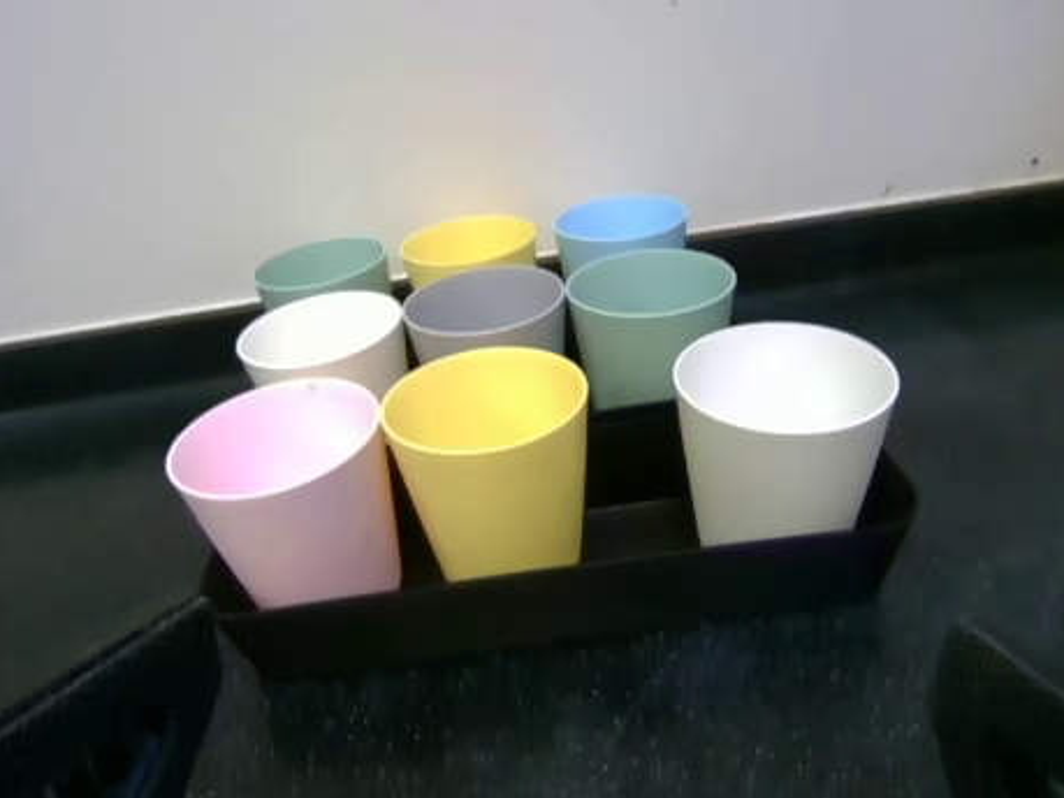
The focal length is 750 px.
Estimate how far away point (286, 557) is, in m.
0.261
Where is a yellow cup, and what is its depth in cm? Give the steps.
Location: (487, 409)
Edge pixels: (478, 351), (508, 572)
Size in the image = sqrt((508 - 478)^2 + (572 - 351)^2) = 223 px
Physical size ≈ 9.2 cm
Distance from the camera = focal length * physical size / size in the image = 750 * 9.2 / 223 = 30.9 cm
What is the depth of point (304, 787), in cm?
25.3
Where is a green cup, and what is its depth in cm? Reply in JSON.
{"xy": [647, 293], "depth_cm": 40.6}
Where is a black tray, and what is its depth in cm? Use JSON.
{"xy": [652, 581], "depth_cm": 28.0}
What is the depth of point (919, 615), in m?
0.282
